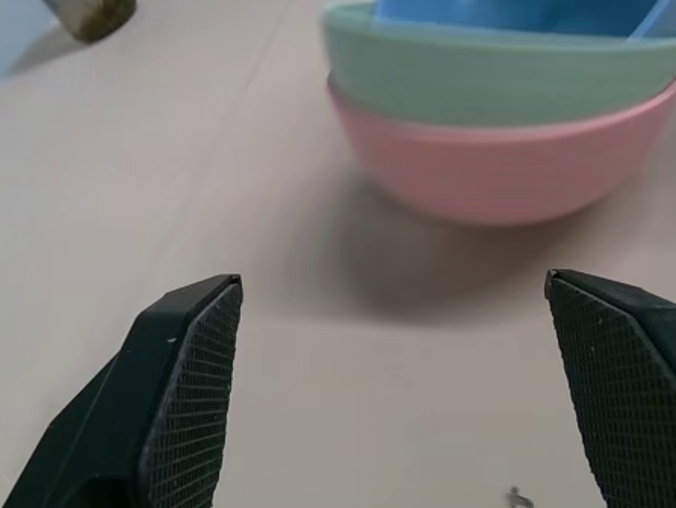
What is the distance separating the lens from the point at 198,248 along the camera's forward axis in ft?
1.128

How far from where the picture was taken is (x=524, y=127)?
0.176 metres

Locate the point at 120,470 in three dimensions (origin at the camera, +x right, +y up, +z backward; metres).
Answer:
(-0.021, -0.021, -0.057)

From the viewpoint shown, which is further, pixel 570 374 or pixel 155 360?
pixel 570 374

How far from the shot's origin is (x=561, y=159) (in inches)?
7.18

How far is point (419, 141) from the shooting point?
0.623 feet

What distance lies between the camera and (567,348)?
0.096 m

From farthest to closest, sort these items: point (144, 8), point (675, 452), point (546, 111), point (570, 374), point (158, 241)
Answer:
point (144, 8) > point (158, 241) > point (546, 111) > point (570, 374) > point (675, 452)

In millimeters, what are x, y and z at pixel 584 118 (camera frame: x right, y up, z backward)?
(73, 40, -175)

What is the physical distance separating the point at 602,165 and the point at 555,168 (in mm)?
16

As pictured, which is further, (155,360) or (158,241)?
(158,241)

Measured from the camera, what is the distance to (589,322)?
0.088m

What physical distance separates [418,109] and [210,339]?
0.414 feet

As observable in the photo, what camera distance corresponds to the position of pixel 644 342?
0.072 m

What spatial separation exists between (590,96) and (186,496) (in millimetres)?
155

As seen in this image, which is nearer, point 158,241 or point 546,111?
point 546,111

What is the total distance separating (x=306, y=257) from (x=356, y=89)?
0.111 metres

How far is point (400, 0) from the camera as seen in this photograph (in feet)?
0.916

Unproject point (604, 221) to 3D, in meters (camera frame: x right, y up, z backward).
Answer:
(0.108, 0.013, -0.240)

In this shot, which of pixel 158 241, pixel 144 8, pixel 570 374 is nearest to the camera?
pixel 570 374

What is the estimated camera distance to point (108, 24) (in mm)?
655

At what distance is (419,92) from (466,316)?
98 millimetres

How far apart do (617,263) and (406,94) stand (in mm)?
109
